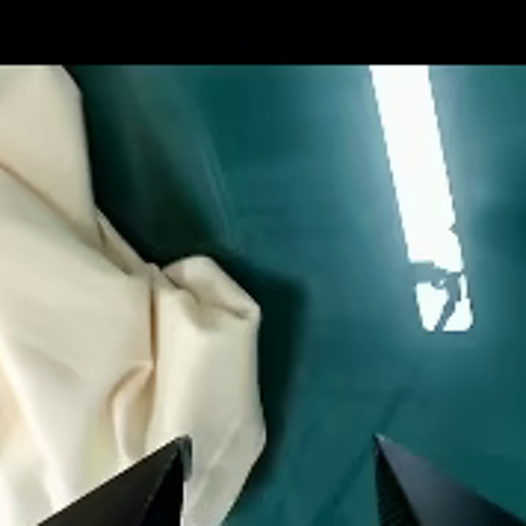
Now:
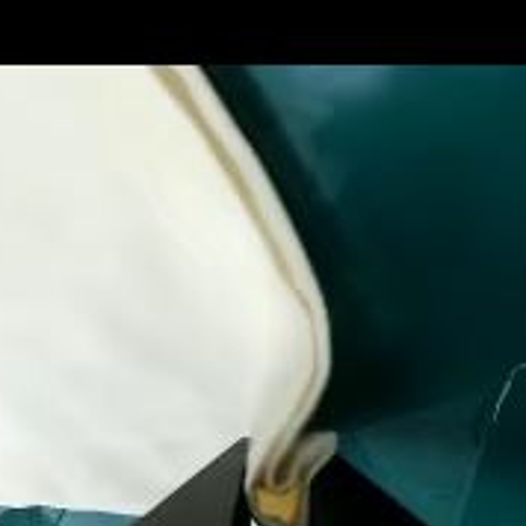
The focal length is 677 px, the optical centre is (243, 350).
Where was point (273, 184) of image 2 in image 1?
out of view
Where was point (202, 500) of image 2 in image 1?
on the gripper
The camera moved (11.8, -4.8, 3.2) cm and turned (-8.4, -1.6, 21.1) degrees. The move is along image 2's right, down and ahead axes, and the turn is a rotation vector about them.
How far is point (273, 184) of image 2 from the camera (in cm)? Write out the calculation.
In image 1: out of view, so can't triangulate
Depth by eye ~ 14.6 cm
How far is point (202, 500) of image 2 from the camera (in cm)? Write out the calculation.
In image 1: it moves with the camera, so can't triangulate
Depth by eye ~ 12.7 cm
